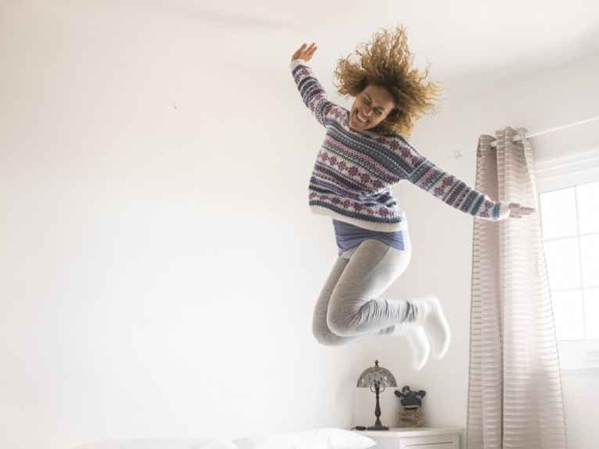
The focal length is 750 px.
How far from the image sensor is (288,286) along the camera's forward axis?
426 centimetres

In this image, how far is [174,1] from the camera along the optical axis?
3458mm

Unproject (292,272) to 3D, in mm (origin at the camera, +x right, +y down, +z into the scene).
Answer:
(-39, 277, 4305)

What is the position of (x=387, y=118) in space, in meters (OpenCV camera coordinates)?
(0.27, -0.32, 2.27)

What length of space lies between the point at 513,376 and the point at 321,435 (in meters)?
0.99

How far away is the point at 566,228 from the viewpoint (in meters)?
3.98

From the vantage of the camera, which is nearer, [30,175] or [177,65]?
[30,175]

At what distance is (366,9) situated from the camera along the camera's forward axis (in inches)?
136

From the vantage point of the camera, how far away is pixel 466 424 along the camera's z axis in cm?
395

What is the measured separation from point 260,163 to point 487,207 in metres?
2.14

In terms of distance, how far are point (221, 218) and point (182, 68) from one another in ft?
2.71

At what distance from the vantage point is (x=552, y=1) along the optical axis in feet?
11.0

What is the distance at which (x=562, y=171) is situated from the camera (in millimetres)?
3996

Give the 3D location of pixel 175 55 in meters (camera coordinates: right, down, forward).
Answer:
(-0.66, -0.89, 3.93)

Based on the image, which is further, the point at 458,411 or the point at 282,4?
the point at 458,411

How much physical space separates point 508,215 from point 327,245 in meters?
2.26

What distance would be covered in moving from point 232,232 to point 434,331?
5.91 ft

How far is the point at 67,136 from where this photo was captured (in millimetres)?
3453

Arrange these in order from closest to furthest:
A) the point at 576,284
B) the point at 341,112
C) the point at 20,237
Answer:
the point at 341,112 < the point at 20,237 < the point at 576,284

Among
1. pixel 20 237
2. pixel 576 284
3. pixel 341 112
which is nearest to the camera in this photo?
pixel 341 112

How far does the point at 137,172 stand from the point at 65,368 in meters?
1.01

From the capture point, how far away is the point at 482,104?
4339mm

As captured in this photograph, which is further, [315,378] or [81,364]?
[315,378]
